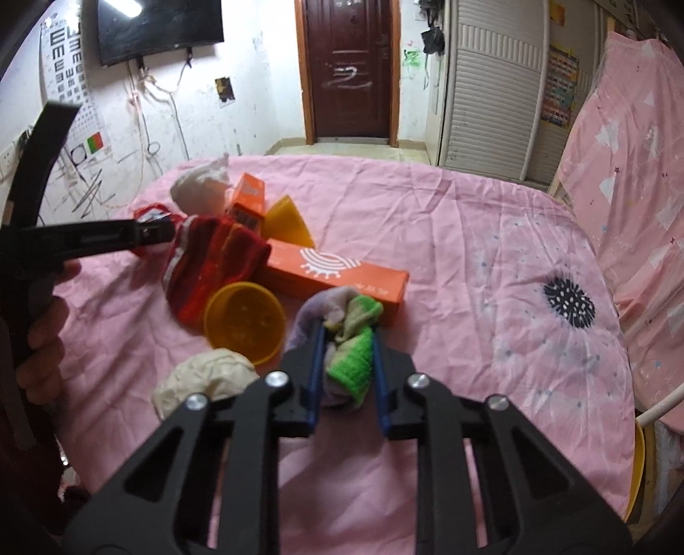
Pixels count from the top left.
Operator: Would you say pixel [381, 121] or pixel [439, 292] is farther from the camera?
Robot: Pixel [381, 121]
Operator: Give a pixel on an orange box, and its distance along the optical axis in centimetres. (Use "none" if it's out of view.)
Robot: [338, 273], 14.2 cm
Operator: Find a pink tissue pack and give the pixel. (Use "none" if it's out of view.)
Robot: none
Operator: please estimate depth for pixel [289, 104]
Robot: About 214.0 cm
